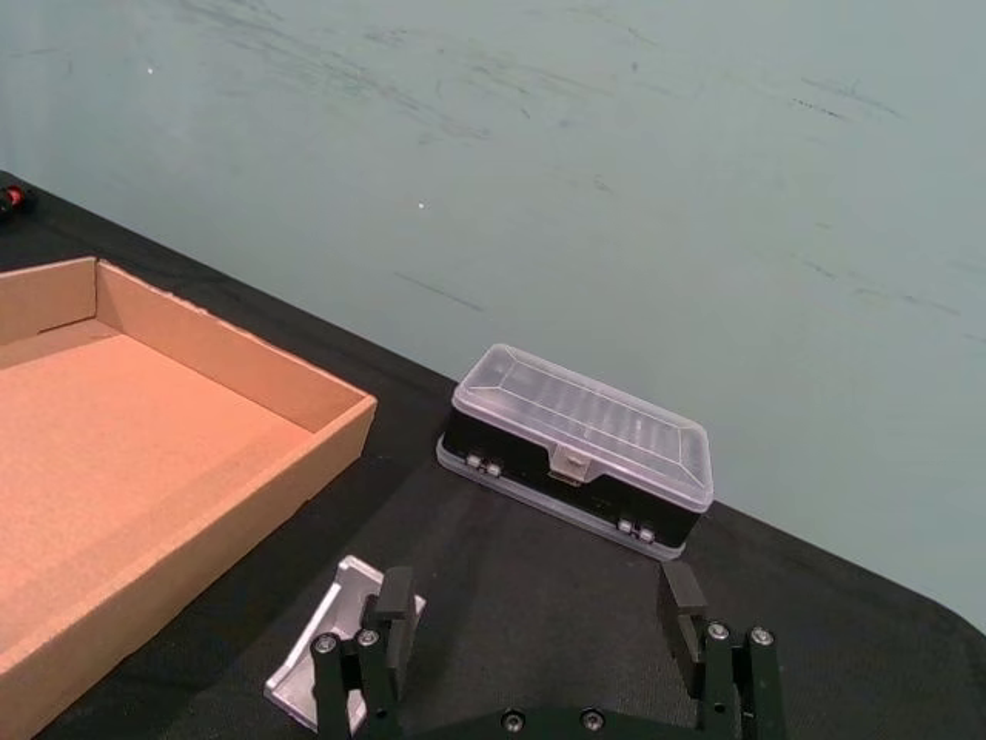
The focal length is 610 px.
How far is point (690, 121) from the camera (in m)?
0.58
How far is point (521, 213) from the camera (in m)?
0.67
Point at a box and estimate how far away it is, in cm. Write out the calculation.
Pixel: (546, 435)
Edge pixels: (454, 396), (709, 504)
Apparent size = sqrt((709 - 454)^2 + (504 - 396)^2) = 277 px
Actual size ≈ 15.0 cm
Distance from the camera = focal length * actual size / apparent size = 610 * 15.0 / 277 = 33.0 cm
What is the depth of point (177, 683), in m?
0.21
